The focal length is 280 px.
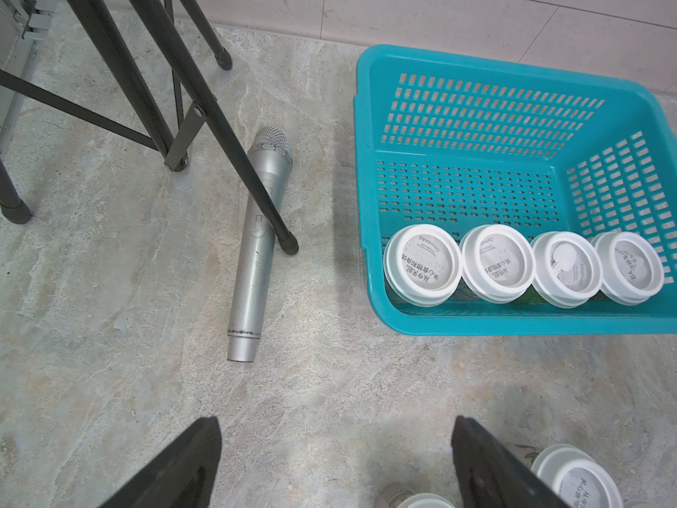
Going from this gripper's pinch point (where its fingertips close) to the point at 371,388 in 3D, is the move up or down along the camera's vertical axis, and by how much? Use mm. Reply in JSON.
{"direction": "down", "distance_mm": 75}

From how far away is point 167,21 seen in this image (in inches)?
5.98

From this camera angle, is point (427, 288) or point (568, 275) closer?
point (427, 288)

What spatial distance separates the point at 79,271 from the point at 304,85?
32.8 centimetres

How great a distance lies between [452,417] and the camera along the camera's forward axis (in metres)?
0.286

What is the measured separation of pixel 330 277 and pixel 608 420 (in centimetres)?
34.4

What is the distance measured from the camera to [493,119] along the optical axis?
1.141 ft

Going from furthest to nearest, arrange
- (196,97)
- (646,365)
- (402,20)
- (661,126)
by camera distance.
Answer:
(402,20), (646,365), (661,126), (196,97)

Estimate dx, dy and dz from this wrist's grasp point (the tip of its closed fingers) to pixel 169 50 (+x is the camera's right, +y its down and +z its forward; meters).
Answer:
(-0.092, -0.157, 0.065)

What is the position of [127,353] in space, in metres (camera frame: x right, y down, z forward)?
(-0.196, 0.087, 0.262)

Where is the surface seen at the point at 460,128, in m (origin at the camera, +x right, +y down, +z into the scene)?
(0.150, -0.143, 0.354)

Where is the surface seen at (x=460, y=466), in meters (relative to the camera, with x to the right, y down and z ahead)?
(0.038, 0.061, 0.085)

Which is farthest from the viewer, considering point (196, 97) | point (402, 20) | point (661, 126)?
point (402, 20)

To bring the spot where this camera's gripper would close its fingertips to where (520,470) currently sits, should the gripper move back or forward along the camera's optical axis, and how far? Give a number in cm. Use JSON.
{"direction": "back", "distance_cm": 2.8}

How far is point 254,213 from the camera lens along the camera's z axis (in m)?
0.287

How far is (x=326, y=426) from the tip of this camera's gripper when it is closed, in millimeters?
201

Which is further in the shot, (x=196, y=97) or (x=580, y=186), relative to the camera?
(x=580, y=186)

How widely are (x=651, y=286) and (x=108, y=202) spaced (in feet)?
1.835

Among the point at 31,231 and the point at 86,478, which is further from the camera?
the point at 31,231

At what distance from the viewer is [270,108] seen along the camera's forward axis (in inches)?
14.56

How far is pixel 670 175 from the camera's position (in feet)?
0.980

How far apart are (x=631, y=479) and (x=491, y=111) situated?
0.406 m

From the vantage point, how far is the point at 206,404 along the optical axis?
25.8cm

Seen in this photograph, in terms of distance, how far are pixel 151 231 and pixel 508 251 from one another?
1.190 ft

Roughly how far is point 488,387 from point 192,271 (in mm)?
333

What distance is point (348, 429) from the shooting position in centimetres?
26.9

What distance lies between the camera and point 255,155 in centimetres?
29.9
